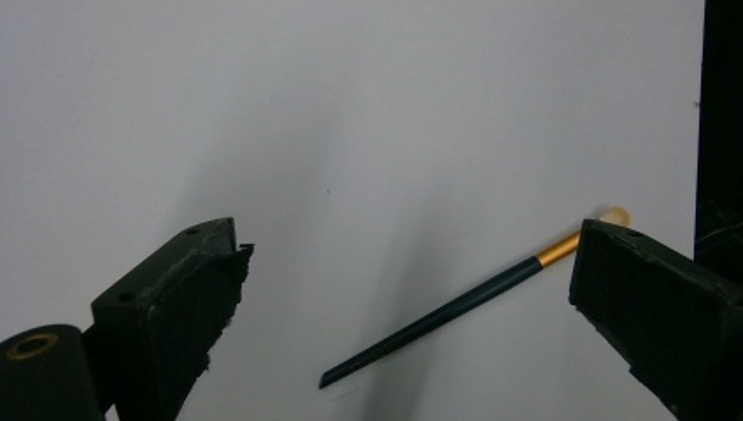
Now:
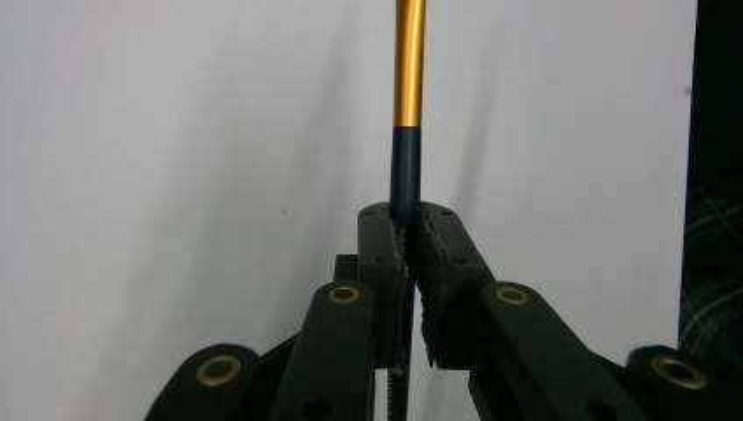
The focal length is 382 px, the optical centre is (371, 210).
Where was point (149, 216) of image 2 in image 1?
[206, 191]
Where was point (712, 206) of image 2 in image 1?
[723, 218]
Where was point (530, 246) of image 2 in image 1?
[550, 233]
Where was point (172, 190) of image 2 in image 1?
[228, 169]
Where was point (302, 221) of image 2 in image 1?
[343, 202]
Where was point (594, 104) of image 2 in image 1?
[610, 111]
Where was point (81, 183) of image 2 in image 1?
[147, 160]
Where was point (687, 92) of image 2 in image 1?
[696, 105]
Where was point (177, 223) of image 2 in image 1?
[231, 198]
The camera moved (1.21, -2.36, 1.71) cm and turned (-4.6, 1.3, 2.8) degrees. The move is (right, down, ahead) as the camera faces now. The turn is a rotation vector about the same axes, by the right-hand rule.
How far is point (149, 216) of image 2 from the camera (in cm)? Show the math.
Match in image 1: (206, 191)
Lens distortion: small
Without the rotation = (206, 191) rotated by (4.6, -1.3, -2.8) degrees = (193, 168)
Parallax in y = 168 - 216 = -48 px
Pixels from centre = 168 - 210 = -42 px
Depth = (focal length * move down - pixels from centre * move ahead) / parallax = (382 * (-2.36) - (-42) * 1.71) / (-48) = (-901.52 - (-71.82)) / (-48) = -829.7 / (-48) = 17.3 cm
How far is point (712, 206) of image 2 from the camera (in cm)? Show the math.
Match in image 1: (723, 218)
Lens distortion: small
Without the rotation = (723, 218) rotated by (4.6, -1.3, -2.8) degrees = (708, 171)
Parallax in y = 171 - 206 = -35 px
Pixels from centre = 171 - 210 = -39 px
Depth = (focal length * move down - pixels from centre * move ahead) / parallax = (382 * (-2.36) - (-39) * 1.71) / (-35) = (-901.52 - (-66.69)) / (-35) = -834.83 / (-35) = 23.9 cm
